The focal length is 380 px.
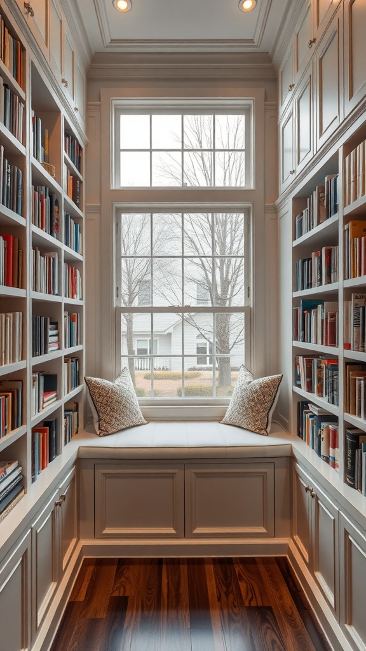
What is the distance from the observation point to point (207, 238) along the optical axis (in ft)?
9.70

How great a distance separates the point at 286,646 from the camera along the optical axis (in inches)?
65.7

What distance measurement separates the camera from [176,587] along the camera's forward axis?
2.04 metres

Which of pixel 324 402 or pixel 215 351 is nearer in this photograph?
pixel 324 402

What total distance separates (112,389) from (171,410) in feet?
1.73

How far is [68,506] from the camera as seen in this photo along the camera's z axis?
2.12 m

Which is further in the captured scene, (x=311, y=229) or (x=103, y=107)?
(x=103, y=107)

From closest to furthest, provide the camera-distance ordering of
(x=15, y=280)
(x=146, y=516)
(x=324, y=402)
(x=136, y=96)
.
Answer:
(x=15, y=280) → (x=324, y=402) → (x=146, y=516) → (x=136, y=96)

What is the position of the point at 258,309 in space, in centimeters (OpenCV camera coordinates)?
(57, -12, 287)

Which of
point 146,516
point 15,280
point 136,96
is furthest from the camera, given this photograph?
point 136,96

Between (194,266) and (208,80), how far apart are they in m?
1.37

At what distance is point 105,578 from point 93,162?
2.74 metres

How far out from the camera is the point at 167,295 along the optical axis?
294 cm

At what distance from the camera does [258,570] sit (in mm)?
2189

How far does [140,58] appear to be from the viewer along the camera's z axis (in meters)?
2.75

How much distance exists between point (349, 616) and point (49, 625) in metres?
1.26

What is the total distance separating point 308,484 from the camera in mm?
2027

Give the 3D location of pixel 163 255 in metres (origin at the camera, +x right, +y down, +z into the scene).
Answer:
(-0.15, -0.54, 2.94)

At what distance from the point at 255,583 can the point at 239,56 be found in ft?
11.2

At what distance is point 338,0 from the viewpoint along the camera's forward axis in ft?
5.54

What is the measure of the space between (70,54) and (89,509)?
2.79 meters

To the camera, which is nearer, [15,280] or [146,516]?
[15,280]

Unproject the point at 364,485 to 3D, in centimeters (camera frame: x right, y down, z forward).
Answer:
(72, 64, 152)
